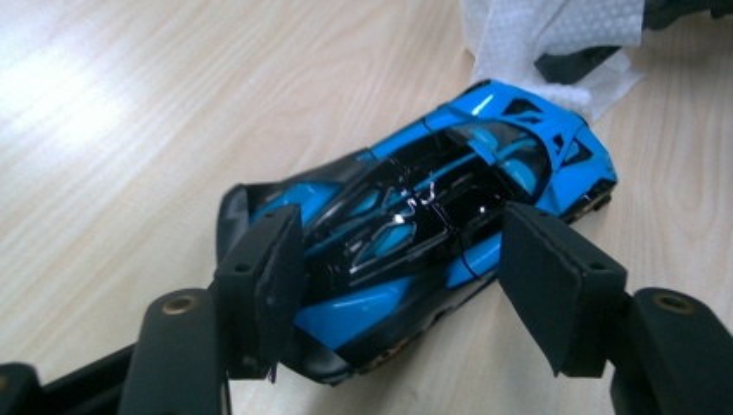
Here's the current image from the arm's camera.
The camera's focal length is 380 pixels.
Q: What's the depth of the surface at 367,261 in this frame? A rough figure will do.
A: 11 cm
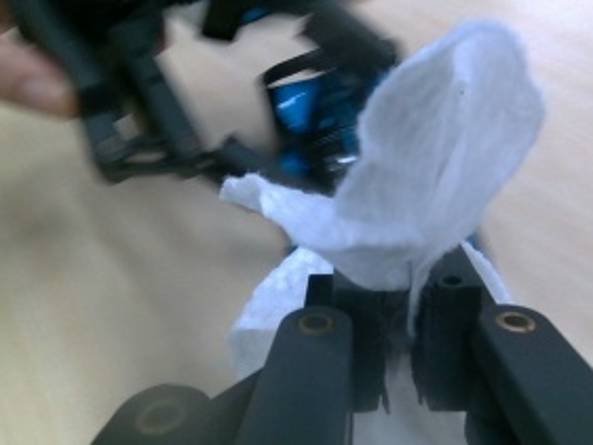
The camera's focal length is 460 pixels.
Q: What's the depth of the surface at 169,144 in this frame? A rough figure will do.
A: 14 cm
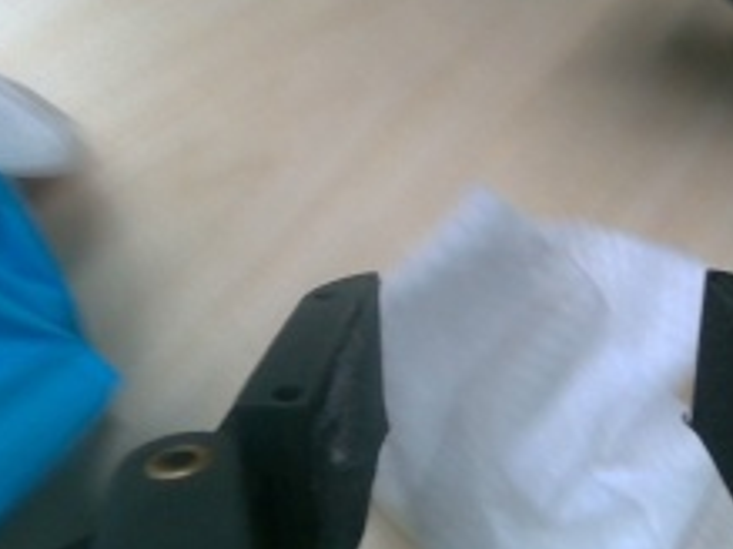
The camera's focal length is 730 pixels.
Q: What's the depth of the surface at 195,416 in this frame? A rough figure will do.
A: 17 cm
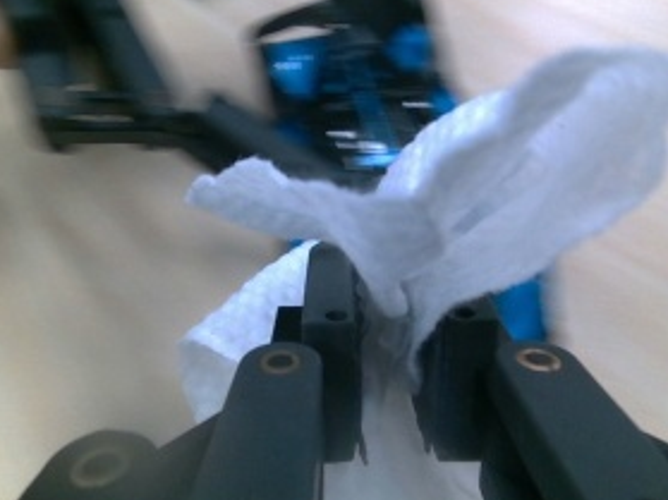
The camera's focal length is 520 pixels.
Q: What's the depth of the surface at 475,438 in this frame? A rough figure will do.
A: 7 cm
